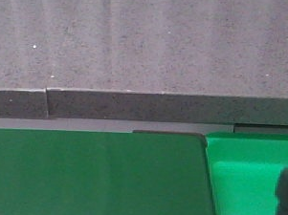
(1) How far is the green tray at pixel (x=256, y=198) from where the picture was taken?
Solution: 54.4 centimeters.
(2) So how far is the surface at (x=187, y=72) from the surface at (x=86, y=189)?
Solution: 21.7 centimeters.
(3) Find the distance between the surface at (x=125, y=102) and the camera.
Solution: 55.1 centimeters.
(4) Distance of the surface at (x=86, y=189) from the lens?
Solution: 44.4 centimeters.
